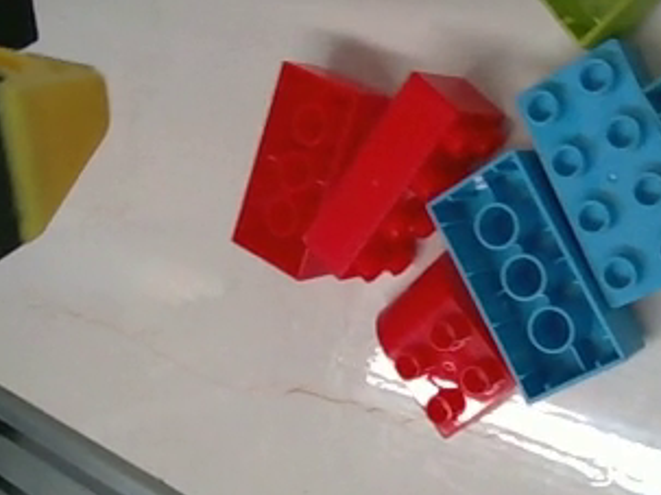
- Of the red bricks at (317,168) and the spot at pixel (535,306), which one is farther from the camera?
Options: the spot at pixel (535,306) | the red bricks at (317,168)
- the red bricks at (317,168)
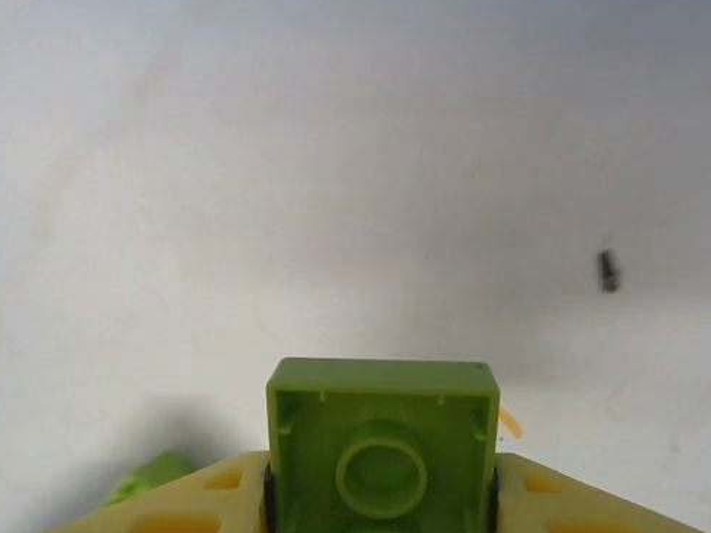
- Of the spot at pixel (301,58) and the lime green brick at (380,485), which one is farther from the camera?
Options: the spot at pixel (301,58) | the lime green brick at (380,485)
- the spot at pixel (301,58)
